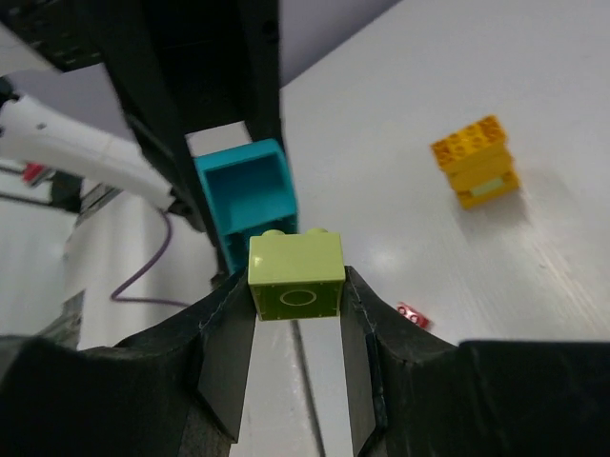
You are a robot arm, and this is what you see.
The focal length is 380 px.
Operator: If this photo were rotated a full 360 degrees, would the light green brick @ (295, 270) end up to the right or left of the yellow lego @ (473, 156)?
Robot: left
Operator: If this photo were rotated 90 degrees counterclockwise, would the light green brick @ (295, 270) be above or below the yellow lego @ (473, 156)?
Robot: below
Operator: When sorting by increasing size, is it an error if the light green brick @ (295, 270) comes later than the yellow lego @ (473, 156)?
Robot: yes
Operator: Would `dist(the light green brick @ (295, 270)) < dist(the yellow lego @ (473, 156))` evaluate to true, with dist measured from the camera?
Robot: yes
Operator: A snug case is made for the light green brick @ (295, 270) and another for the yellow lego @ (473, 156). Which case should the gripper reach for to store the light green brick @ (295, 270), the smaller box or the bigger box?
Robot: the smaller box
Operator: If y increases upward from the bottom of the image, is the y of the yellow lego @ (473, 156) minus the y of the light green brick @ (295, 270) positive or negative?
Robot: positive
